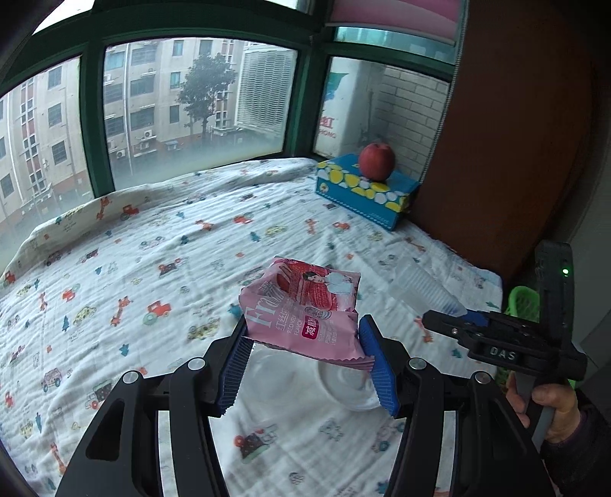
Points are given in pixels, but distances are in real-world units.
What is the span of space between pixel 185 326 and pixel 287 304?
212mm

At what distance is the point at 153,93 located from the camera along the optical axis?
33.6 centimetres

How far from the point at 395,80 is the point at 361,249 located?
1.041 m

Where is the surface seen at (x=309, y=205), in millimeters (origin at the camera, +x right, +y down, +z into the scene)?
(12, -125, 532)

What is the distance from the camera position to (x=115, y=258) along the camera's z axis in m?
0.323

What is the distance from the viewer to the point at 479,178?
1.196 feet

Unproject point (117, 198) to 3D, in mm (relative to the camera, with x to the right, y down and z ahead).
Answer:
(-398, -131, 370)

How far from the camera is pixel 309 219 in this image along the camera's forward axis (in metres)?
0.485

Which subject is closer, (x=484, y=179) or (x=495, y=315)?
(x=495, y=315)

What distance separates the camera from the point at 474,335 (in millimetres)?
140

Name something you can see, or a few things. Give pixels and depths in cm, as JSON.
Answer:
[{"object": "pink wrapper", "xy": [306, 306], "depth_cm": 13.1}]

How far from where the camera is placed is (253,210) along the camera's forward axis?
48.6cm

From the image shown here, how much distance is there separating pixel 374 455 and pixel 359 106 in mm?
1097

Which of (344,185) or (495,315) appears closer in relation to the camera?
(495,315)

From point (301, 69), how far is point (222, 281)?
67.5cm

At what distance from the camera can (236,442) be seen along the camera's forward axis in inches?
6.55

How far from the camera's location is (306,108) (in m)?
0.656

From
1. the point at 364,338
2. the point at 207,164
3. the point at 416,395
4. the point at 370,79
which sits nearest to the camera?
the point at 416,395
